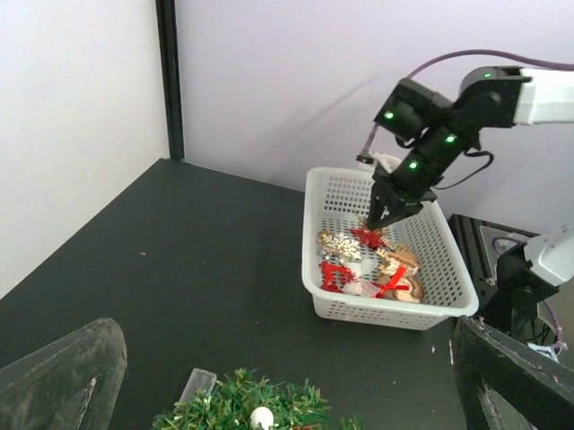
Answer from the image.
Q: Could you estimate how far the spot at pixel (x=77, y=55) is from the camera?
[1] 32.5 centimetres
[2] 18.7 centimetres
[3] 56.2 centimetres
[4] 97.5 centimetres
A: [3] 56.2 centimetres
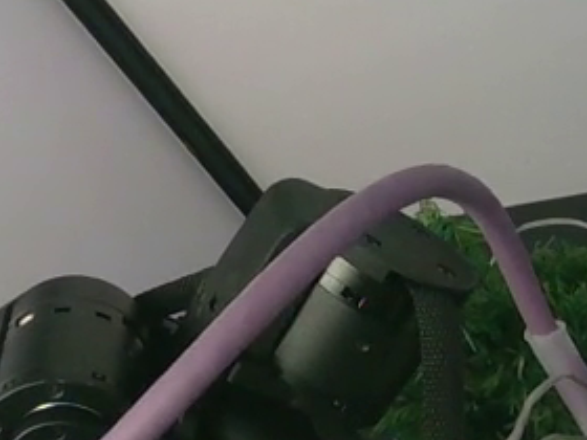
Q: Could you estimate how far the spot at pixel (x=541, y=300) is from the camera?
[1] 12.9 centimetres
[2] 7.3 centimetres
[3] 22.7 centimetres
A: [3] 22.7 centimetres
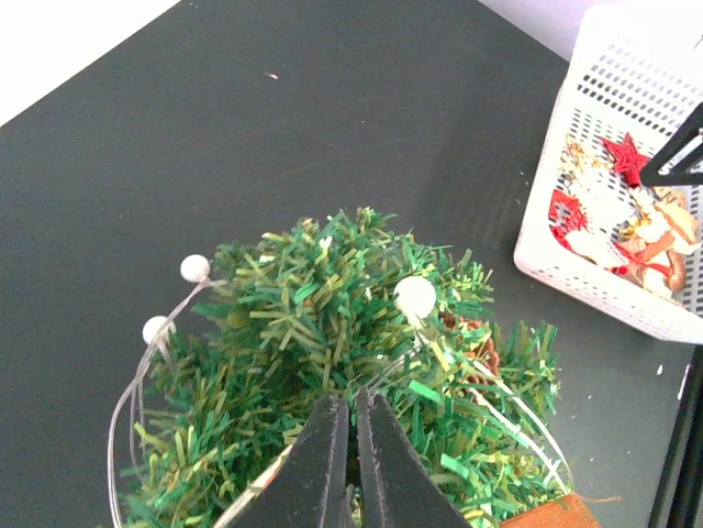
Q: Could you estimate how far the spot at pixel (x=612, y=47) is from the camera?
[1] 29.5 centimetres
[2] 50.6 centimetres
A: [2] 50.6 centimetres
